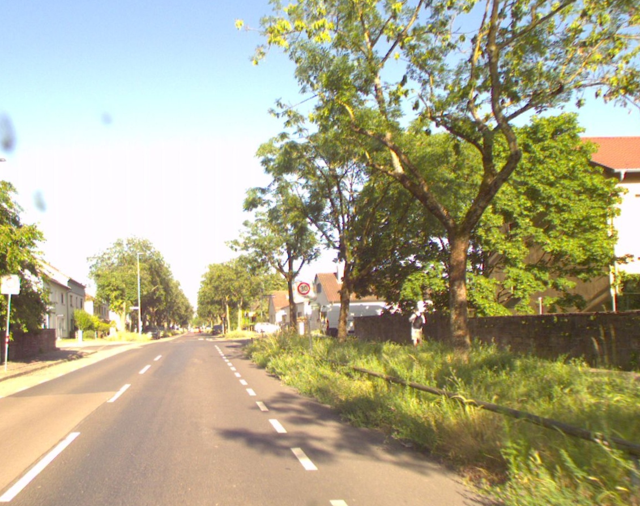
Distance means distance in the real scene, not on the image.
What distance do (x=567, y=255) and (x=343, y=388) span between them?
19.8 metres

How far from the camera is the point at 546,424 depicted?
5306 mm

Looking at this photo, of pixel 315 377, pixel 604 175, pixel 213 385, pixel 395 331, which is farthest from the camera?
pixel 395 331

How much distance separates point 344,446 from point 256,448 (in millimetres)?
1134

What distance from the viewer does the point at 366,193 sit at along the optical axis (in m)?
21.4

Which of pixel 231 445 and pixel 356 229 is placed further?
pixel 356 229

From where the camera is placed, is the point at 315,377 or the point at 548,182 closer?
the point at 315,377

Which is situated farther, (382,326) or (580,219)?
(382,326)

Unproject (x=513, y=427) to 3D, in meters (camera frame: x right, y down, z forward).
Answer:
(1.67, 1.57, 5.37)

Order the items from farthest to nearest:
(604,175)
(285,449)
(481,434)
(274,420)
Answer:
1. (604,175)
2. (274,420)
3. (285,449)
4. (481,434)

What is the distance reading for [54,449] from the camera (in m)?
5.93

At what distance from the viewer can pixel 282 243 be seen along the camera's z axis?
2846 centimetres

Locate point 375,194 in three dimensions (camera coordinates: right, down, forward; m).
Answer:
(1.65, -1.94, 20.26)

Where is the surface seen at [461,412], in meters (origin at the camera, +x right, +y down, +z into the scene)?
(1.58, 1.85, 6.81)

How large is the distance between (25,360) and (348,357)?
17521 millimetres

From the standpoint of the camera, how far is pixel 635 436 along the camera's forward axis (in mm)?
5349

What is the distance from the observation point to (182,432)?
23.7ft

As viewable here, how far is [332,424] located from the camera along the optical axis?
8381 mm

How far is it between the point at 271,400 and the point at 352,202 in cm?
1416

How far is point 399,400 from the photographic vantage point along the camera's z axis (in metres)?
7.72

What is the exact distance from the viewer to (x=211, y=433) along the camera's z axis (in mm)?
7155

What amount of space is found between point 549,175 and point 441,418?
19.6 m

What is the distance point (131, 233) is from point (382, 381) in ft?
186
